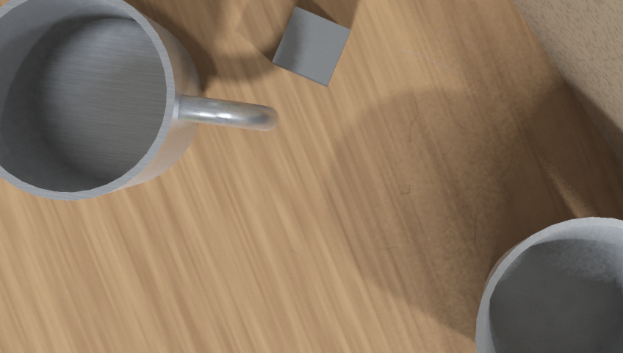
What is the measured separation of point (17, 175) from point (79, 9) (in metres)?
0.087

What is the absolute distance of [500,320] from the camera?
1.912 feet

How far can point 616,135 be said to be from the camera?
55.7 cm

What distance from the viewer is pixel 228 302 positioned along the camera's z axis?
58.7 centimetres

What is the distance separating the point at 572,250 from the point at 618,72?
121 mm

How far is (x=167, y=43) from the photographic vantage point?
49.6 centimetres

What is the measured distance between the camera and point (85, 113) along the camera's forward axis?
580mm

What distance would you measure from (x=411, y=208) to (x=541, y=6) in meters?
0.110

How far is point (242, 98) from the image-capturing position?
1.916 feet

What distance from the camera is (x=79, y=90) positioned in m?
0.580

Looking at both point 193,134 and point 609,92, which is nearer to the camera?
point 609,92

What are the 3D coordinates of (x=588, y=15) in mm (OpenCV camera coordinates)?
(100, -58, 471)

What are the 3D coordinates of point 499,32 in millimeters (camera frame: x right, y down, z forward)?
(84, -64, 582)

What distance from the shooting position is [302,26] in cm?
55.7

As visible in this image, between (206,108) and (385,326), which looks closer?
(206,108)

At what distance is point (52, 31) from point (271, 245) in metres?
0.134

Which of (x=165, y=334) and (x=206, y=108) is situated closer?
(x=206, y=108)
